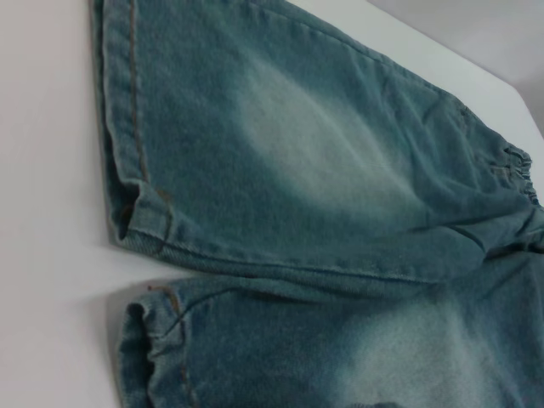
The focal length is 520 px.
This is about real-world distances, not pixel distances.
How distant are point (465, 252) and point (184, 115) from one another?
179 mm

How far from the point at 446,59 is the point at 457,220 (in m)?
0.275

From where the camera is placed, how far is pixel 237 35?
30.5 centimetres

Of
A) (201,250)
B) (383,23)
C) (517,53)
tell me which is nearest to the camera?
(201,250)

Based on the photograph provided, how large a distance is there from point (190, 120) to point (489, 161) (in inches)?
14.47

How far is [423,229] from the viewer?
0.336 metres

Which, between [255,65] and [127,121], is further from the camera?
[255,65]

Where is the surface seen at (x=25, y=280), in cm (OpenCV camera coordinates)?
(-7.6, 2.4, 16.6)

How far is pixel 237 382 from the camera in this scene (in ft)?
0.645

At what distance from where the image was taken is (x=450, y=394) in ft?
0.955

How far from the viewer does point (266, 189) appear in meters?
0.263

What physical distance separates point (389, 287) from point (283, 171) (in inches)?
3.24

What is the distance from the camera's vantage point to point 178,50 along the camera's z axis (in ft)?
0.861

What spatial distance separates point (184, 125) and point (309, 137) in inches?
3.82

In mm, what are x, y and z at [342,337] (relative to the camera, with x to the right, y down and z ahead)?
(37, 63, 250)

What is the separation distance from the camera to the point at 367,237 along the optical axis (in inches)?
12.25

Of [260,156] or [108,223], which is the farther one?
[260,156]

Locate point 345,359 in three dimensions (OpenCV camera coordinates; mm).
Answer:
(37, 73, 244)

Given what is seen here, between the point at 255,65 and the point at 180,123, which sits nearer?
the point at 180,123

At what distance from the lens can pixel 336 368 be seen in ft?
0.781

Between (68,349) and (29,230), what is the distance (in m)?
0.042

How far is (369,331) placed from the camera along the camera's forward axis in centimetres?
26.5

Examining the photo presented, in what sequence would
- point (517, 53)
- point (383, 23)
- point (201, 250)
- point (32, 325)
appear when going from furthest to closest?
point (517, 53)
point (383, 23)
point (201, 250)
point (32, 325)
